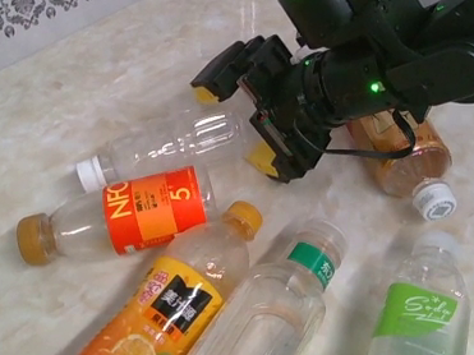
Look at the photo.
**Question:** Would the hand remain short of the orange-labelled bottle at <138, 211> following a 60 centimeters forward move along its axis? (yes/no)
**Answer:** no

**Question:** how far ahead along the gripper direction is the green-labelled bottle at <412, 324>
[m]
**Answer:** roughly 0.165 meters

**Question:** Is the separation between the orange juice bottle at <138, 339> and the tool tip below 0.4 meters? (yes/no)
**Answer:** yes

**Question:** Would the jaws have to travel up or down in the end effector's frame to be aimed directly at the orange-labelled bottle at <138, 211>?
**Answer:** down

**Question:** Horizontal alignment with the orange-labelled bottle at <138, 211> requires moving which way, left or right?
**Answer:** left

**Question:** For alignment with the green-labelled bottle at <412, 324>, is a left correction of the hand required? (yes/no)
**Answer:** no

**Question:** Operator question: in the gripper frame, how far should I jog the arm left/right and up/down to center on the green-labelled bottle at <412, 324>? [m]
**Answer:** 0.108 meters right; 0.168 meters down

